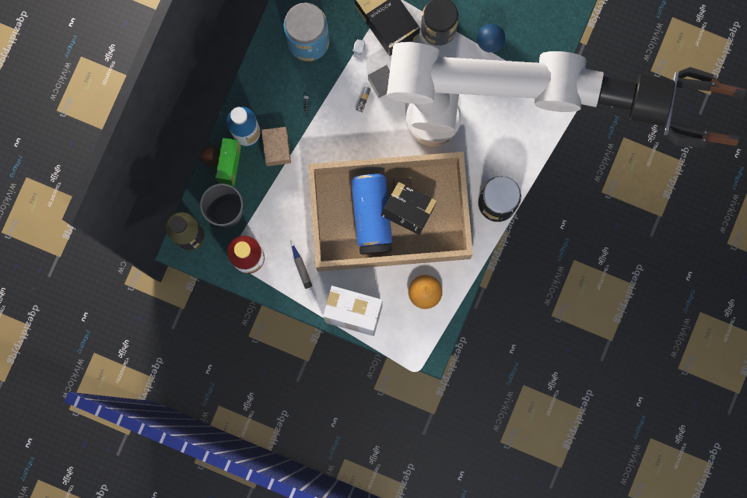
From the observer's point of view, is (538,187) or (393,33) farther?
(538,187)

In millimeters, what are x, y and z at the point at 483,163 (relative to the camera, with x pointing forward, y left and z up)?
(2878, -217, 168)

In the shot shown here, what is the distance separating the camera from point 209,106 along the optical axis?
3.366 meters

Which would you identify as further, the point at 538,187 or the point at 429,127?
the point at 538,187

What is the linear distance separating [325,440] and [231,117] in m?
1.159

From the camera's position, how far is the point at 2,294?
3.661 meters

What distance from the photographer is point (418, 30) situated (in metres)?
2.858

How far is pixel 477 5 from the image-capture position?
291.8cm

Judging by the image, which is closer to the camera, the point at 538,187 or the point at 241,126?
the point at 241,126

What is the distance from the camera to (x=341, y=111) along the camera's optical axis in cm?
289.2

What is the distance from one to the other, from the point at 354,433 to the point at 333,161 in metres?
0.969

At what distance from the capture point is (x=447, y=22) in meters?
2.803

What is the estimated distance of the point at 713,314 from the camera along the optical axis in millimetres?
3647

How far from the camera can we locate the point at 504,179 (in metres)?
2.760

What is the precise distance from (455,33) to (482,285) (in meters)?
0.926

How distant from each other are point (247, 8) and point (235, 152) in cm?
64.2

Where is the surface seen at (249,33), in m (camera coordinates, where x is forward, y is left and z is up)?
(3.473, 0.295, 0.513)
